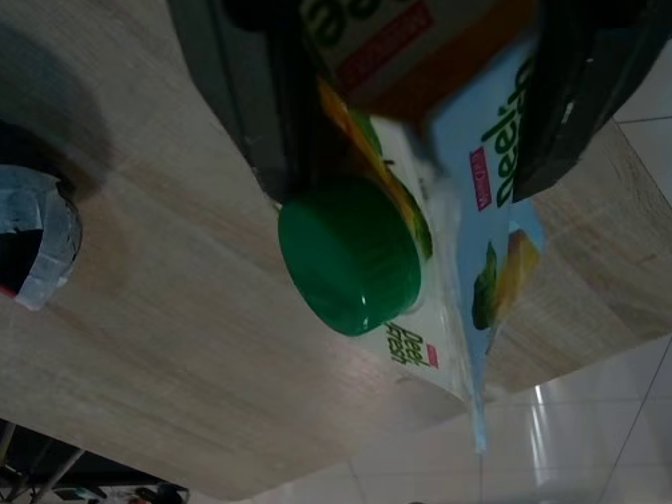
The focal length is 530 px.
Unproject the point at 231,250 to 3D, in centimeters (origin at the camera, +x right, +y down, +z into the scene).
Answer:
(-7.7, -0.1, 40.0)

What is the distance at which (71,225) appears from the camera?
0.31m

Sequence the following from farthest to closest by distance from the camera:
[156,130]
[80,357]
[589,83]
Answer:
[80,357] > [156,130] > [589,83]

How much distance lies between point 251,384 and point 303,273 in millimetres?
464

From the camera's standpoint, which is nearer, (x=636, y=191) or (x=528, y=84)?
(x=528, y=84)

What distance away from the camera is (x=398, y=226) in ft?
0.28

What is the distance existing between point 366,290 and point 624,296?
0.38 m

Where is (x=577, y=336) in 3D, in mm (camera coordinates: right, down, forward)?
(204, 71, 435)

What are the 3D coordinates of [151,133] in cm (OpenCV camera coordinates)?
(-11.1, -7.2, 32.8)

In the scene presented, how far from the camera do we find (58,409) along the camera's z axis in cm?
61.3

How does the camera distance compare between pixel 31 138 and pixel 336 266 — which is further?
pixel 31 138

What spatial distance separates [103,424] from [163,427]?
0.246 feet

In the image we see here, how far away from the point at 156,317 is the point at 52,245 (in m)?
0.18

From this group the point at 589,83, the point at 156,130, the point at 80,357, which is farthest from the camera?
the point at 80,357

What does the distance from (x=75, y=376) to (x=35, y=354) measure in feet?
0.15

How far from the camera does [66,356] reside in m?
0.53

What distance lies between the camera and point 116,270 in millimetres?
427

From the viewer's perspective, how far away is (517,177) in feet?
0.29

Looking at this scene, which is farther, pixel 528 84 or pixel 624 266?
pixel 624 266

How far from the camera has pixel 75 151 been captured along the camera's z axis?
0.34 m

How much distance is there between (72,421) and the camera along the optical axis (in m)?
0.63

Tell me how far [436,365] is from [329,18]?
2.72 inches

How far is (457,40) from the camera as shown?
0.07 meters
